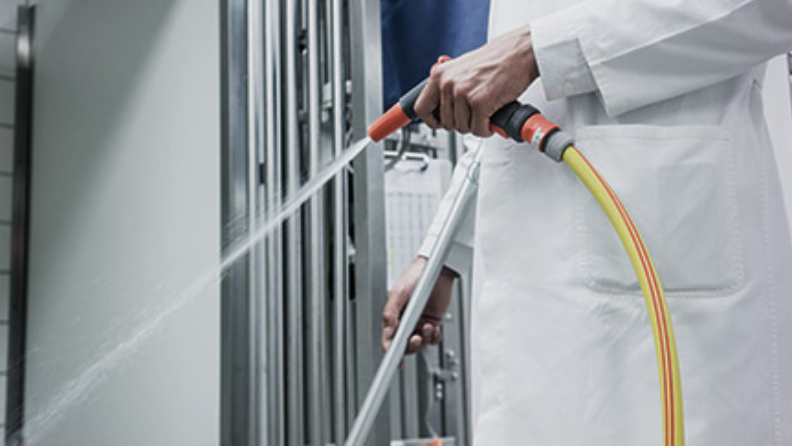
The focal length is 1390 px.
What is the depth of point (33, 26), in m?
3.640
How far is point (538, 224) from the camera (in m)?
1.463
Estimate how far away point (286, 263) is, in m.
2.148
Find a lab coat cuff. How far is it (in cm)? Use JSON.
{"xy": [561, 57], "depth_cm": 141.5}
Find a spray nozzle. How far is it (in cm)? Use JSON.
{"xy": [499, 123], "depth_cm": 143.9}
